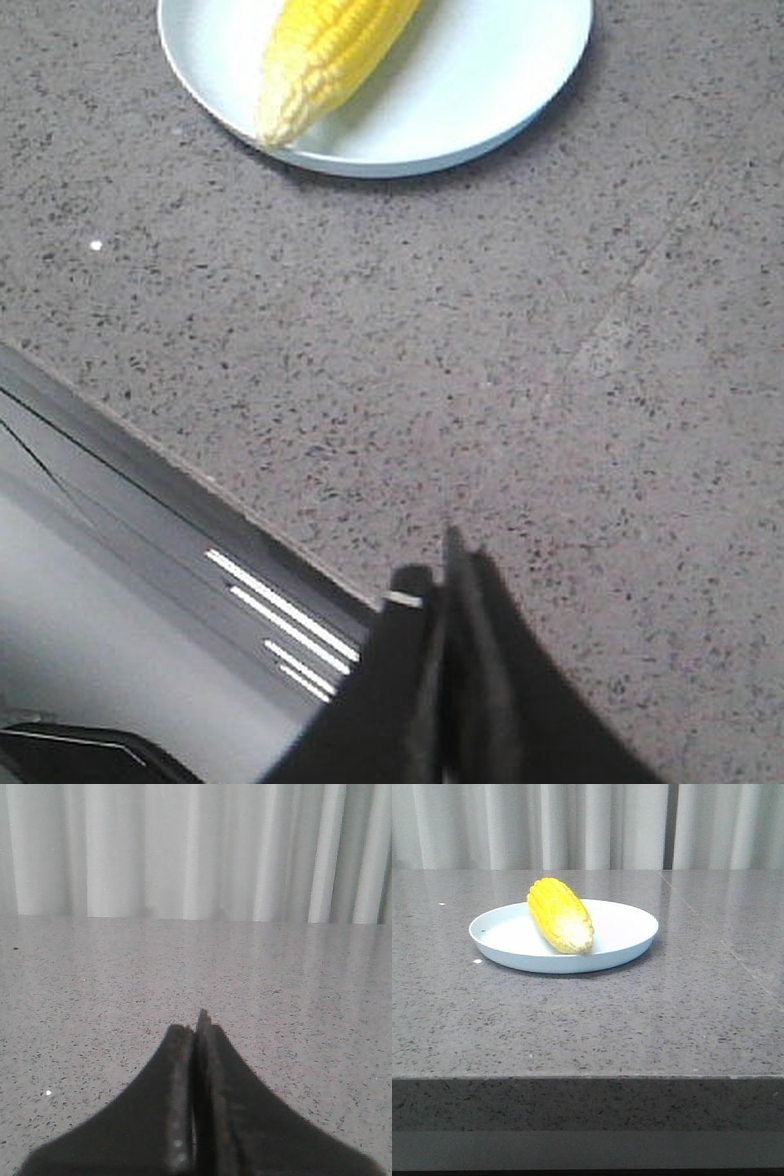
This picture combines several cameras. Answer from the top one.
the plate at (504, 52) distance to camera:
41.5 cm
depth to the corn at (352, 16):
36.6 cm
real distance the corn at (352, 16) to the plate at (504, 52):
8.1 cm
